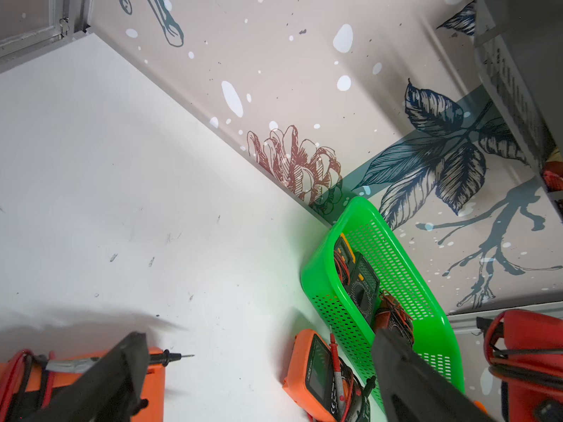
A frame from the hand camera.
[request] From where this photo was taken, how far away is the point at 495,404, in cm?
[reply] 69.9cm
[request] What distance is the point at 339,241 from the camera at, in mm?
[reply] 489mm
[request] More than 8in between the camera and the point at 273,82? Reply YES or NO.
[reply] YES
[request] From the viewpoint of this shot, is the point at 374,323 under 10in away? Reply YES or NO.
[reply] NO
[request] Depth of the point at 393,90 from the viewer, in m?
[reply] 0.408m
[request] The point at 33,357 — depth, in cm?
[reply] 15.7cm
